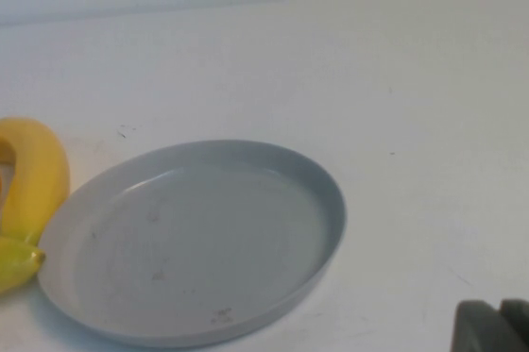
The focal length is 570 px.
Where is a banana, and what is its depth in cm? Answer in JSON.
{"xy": [9, 261], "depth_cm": 32.5}
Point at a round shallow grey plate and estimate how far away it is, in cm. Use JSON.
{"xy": [192, 244], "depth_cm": 36.2}
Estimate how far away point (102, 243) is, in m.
0.369
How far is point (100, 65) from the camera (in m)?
0.612
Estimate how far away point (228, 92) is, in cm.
53.2
